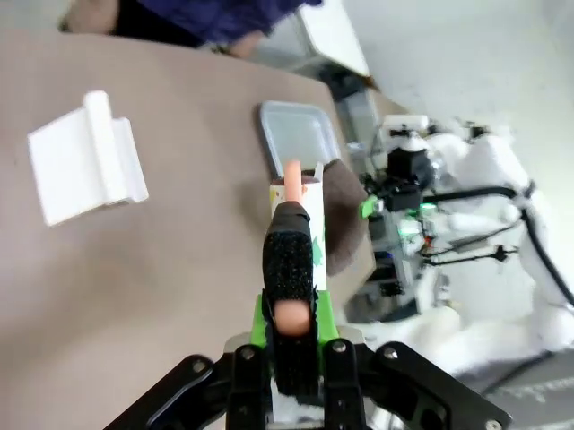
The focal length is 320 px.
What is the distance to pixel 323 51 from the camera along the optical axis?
1.031 m

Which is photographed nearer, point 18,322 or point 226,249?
point 18,322

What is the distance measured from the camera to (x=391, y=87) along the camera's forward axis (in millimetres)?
3493

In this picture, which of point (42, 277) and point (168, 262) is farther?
point (168, 262)

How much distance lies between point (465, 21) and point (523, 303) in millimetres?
3273

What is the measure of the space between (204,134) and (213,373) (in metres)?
0.463

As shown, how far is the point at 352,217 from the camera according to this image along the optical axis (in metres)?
0.469

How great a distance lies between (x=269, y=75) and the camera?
0.689 m

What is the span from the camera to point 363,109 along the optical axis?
378.3 cm

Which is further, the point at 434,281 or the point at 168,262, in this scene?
the point at 434,281

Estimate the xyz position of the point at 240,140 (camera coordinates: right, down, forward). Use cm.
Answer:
(-9.6, -16.9, 57.2)

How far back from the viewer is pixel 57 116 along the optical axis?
29.2 cm

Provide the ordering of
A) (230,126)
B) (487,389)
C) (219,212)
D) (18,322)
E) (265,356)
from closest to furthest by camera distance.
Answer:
(265,356)
(18,322)
(219,212)
(230,126)
(487,389)

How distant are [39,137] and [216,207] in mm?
289

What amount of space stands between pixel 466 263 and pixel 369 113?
2154 mm

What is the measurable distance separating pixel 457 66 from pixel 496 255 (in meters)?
2.218

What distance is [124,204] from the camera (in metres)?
0.363

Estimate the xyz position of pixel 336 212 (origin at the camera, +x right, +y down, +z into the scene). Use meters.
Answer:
(0.063, -0.028, 0.467)

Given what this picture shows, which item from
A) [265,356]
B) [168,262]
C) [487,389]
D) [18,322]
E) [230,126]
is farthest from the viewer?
[487,389]

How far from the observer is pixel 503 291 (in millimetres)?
3125

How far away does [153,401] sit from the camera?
82 millimetres

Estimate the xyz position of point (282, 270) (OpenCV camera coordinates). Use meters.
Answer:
(-0.004, 0.015, 0.120)

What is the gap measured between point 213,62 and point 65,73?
295 mm
